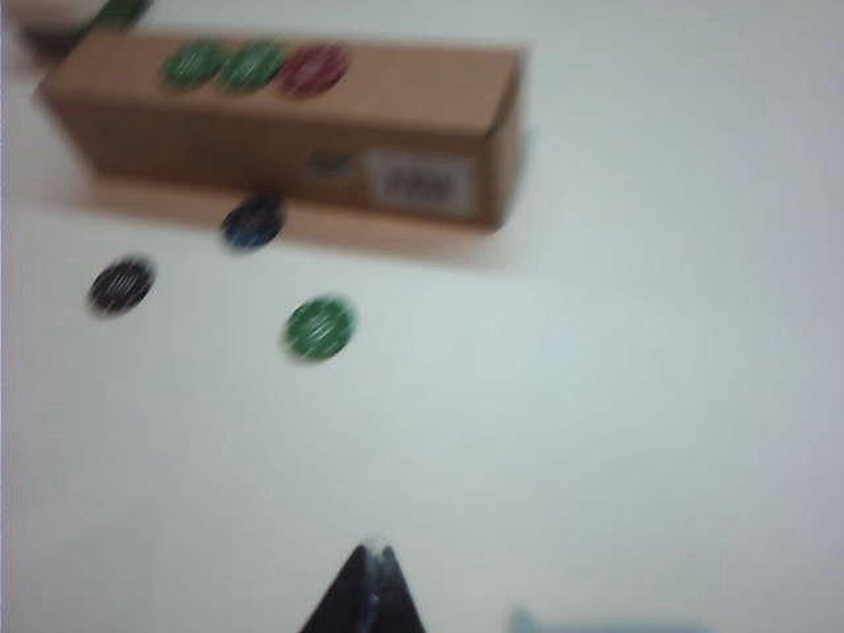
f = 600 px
- What length does the barcode sticker @ (x=429, y=183) have?
- That's around 6.0 centimeters.
- How far off is the blue chip @ (x=256, y=220) from the barcode sticker @ (x=429, y=183)?
- approx 11.8 centimeters
